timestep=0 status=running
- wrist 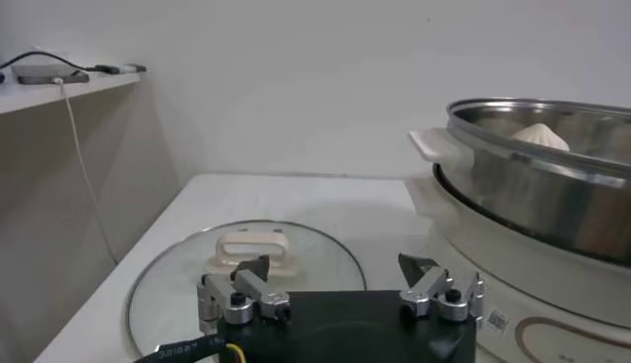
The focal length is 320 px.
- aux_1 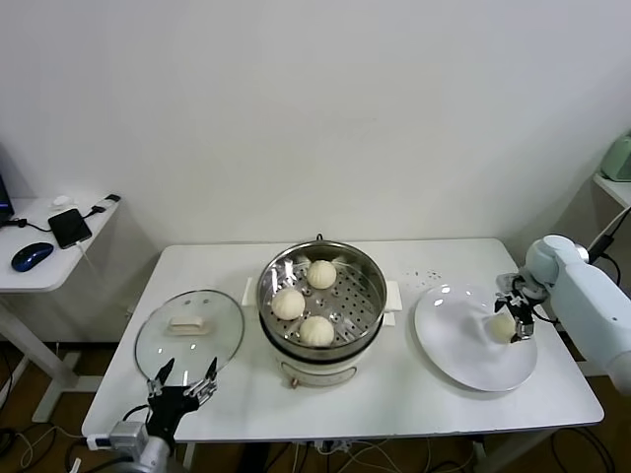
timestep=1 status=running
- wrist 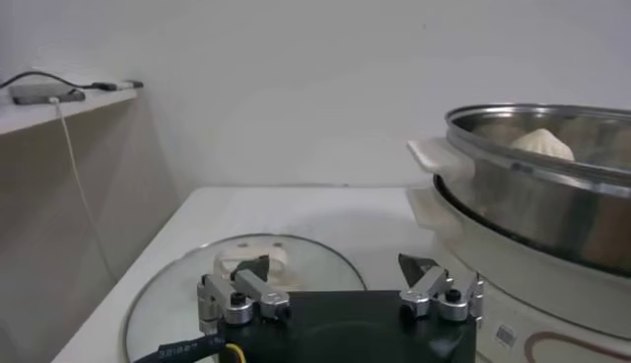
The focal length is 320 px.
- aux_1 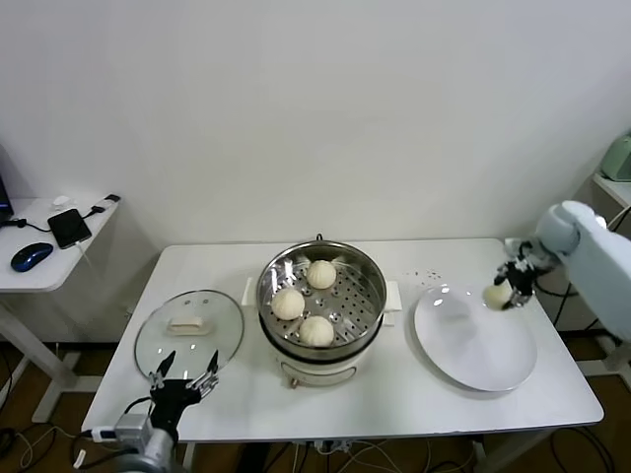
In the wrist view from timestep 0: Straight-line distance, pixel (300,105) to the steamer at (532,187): 489 millimetres.
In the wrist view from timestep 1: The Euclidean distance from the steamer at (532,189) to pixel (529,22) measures 508 millimetres.
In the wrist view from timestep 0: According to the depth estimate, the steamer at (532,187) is 248 millimetres from the camera.
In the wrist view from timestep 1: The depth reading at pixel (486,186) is 276 millimetres.
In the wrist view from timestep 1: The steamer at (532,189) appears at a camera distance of 240 millimetres.
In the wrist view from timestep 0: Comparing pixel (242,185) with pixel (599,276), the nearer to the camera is pixel (599,276).
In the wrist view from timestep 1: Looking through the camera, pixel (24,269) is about 801 millimetres away.
